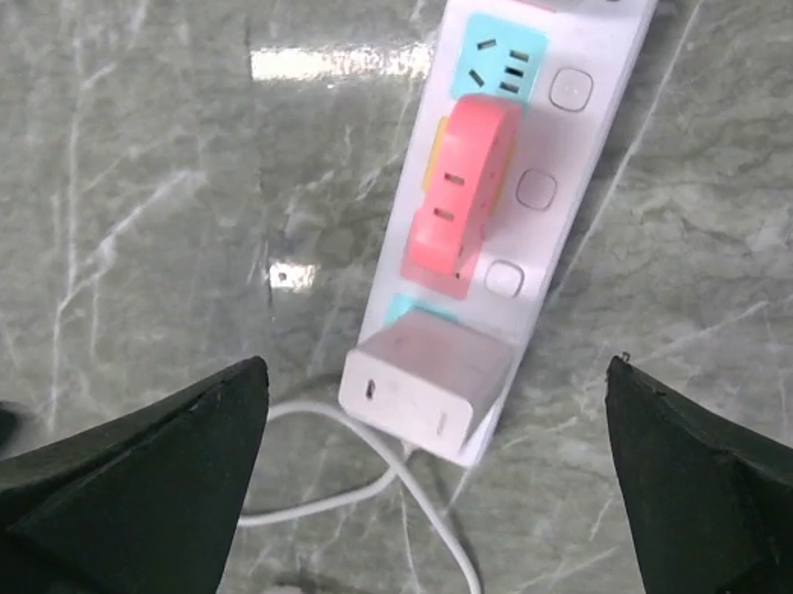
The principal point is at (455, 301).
Q1. The white power strip's position minus the fingertip position, in camera axes x right, y down, z forward, units of millimetres: what is it?
A1. (57, -113, 79)

Q2. How far is the white charger plug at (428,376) from the closed-fingertip point along each camera axis (x right, y down, z forward)? Report x, y, z in millimetres, measured from the fingertips.
A2. (-5, 10, 80)

